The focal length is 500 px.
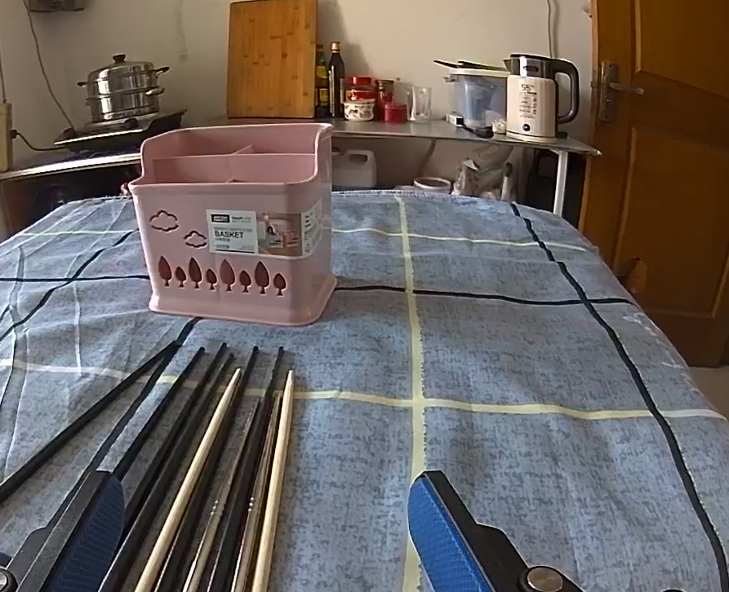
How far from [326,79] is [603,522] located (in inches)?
64.69

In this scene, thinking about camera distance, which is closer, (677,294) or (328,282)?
(328,282)

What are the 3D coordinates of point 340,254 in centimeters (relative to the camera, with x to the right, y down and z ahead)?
(-2.3, -4.1, 49.7)

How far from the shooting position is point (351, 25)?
1553 millimetres

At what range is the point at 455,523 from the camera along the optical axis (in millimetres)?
94

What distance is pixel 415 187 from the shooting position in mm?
1657

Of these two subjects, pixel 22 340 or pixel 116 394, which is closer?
pixel 116 394

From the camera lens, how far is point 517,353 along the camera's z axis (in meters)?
0.336

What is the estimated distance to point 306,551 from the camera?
194mm

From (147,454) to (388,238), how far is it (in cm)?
36.9

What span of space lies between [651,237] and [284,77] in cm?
130.9

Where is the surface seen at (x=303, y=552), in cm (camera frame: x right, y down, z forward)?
(-2.3, 10.9, 19.4)

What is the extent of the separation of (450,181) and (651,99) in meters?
0.788

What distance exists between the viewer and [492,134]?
1248 mm

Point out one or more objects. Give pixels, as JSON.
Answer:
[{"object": "wooden door", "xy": [665, 50]}]

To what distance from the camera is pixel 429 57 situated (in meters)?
1.586

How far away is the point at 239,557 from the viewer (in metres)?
0.187

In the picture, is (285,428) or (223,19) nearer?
(285,428)
